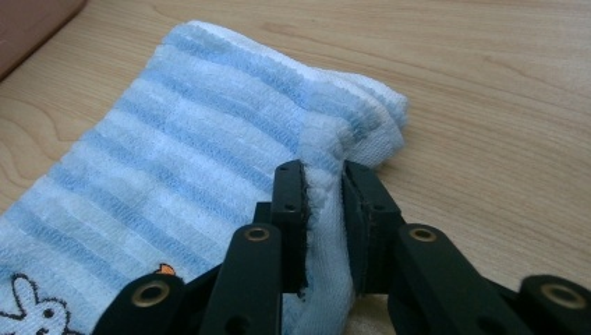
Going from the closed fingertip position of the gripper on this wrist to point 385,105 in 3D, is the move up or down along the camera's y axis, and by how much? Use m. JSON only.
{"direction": "up", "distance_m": 0.029}

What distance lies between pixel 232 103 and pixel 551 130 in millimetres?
119

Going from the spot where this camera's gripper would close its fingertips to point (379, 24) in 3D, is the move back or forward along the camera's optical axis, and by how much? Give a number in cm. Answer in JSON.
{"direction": "forward", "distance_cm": 4.3}

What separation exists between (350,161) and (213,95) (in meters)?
0.056

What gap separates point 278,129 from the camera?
10.1cm

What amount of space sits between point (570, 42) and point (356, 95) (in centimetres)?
11.0

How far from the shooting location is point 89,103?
167mm

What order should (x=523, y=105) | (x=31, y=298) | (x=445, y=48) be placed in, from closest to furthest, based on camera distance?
1. (x=31, y=298)
2. (x=523, y=105)
3. (x=445, y=48)

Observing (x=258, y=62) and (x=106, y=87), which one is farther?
(x=106, y=87)

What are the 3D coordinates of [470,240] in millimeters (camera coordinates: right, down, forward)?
(58, 24, 99)

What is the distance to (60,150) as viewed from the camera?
155 millimetres

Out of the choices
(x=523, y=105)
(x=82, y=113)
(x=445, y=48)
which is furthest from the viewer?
(x=82, y=113)

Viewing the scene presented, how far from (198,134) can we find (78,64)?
0.460ft

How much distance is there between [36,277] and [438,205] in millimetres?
134

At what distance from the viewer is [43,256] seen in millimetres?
97

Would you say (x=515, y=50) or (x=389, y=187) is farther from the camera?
(x=515, y=50)

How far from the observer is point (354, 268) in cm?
7.9

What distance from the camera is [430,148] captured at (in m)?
0.117

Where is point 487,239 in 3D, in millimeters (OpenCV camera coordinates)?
(63, 23, 98)

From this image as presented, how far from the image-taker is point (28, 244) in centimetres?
9.7

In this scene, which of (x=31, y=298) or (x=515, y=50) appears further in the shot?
(x=515, y=50)

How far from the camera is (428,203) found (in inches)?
4.24

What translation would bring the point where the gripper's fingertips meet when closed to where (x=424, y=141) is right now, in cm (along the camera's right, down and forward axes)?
(4.3, -1.9, 0.7)

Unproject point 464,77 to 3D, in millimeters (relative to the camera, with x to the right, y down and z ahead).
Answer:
(74, -39, 130)

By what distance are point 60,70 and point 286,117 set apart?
0.570 feet

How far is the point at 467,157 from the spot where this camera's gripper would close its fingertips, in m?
0.058

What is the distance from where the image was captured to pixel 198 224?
0.095 meters
